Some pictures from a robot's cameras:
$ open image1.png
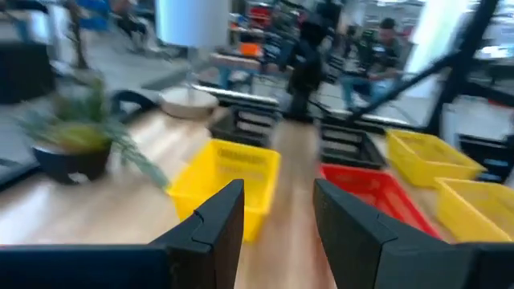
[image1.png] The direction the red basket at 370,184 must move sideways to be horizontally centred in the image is left.
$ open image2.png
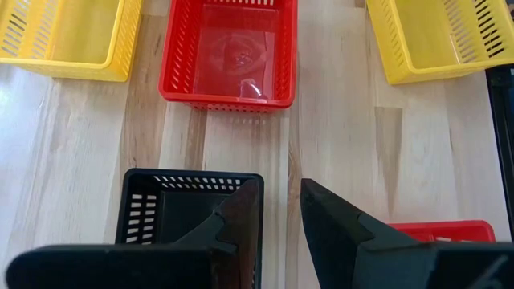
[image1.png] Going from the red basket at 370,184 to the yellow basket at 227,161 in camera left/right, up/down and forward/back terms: 214 millimetres left, 32 millimetres up and 41 millimetres forward.
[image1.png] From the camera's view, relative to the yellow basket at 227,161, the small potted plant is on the left.
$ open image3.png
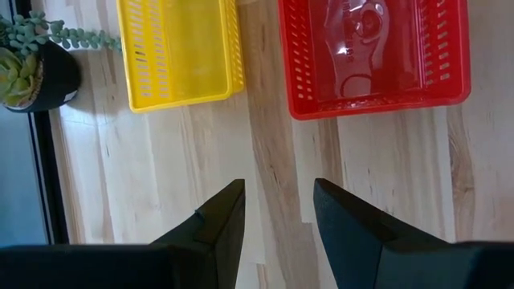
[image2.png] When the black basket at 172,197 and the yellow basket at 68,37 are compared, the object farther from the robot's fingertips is the yellow basket.
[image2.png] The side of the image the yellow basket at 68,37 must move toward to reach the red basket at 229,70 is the right.
